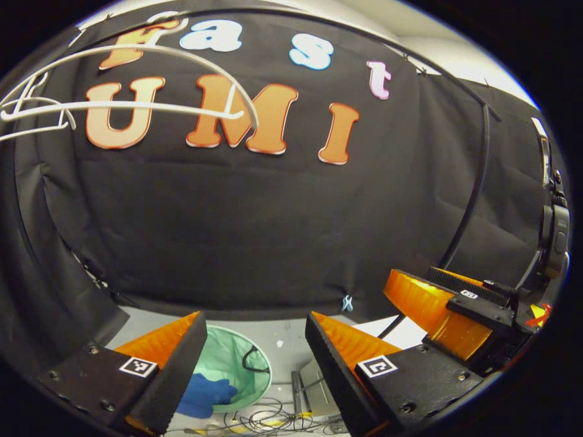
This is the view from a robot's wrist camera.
Question: Compute the depth of the point at (338, 234) in camera coordinates. Answer in metres. Digits only.
Answer: 0.987

Question: Measure the point at (309, 140) to the point at (172, 257), straight line. Answer in metres. Digits only.
Answer: 0.773

Question: How far from the camera would you say the point at (369, 177) is (metres)? Digits only.
Answer: 0.826

Question: Which is closest to the camera between the point at (316, 100) and the point at (242, 258)?
Answer: point at (316, 100)

